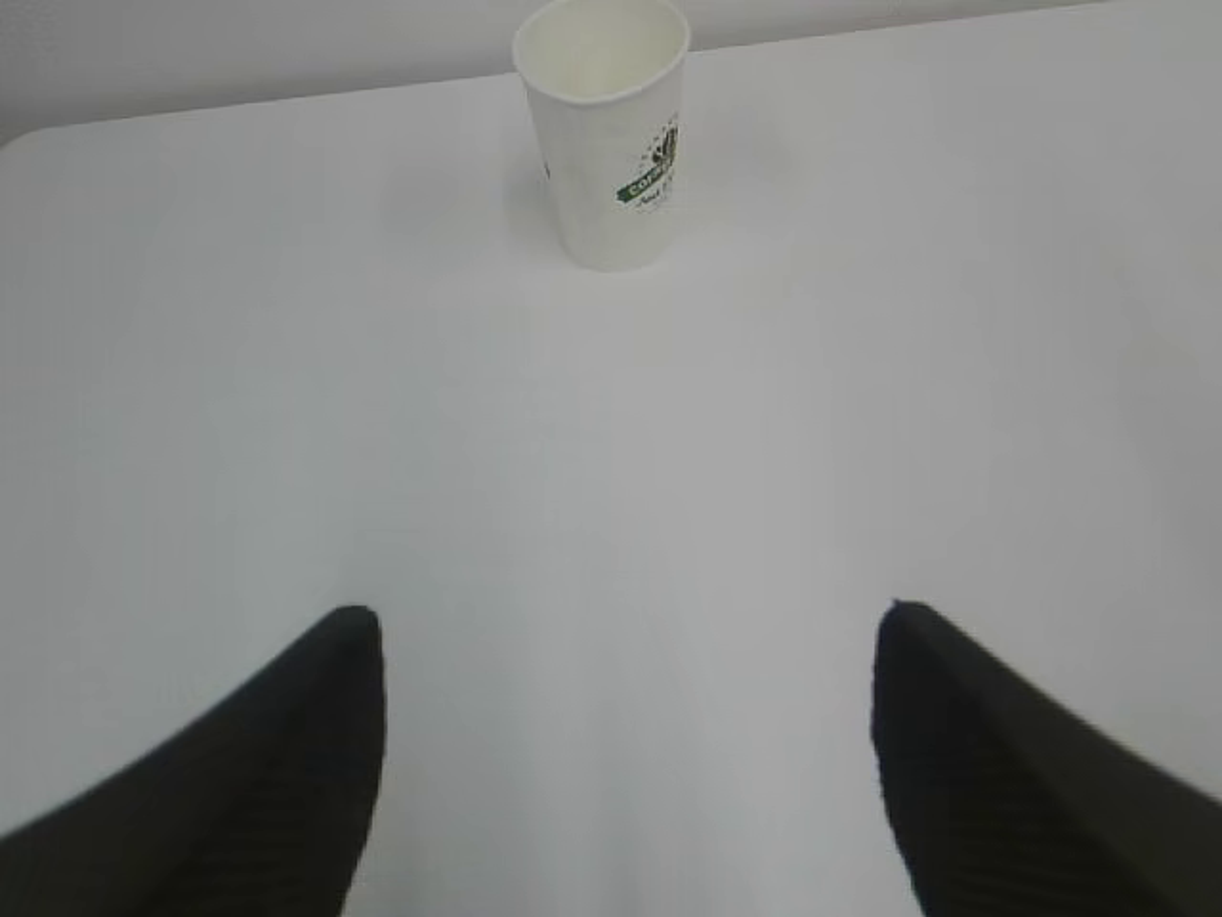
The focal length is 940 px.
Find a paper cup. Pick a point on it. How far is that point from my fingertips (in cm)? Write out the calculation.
Where the fingertips would meet: at (628, 674), depth: about 12.0 cm
Paper cup: at (606, 130), depth: about 42.0 cm
Ahead = object depth - fingertip depth = 42.0 - 12.0 = 30.0 cm
Right of the fingertips: about -0.4 cm
Down from the fingertips: about -16.4 cm
Total distance = sqrt(ahead^2 + right^2 + down^2) = sqrt(30.0^2 + (-0.4)^2 + (-16.4)^2) = 34.2 cm
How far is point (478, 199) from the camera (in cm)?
54.9
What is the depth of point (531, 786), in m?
0.339
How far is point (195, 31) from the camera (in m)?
0.609
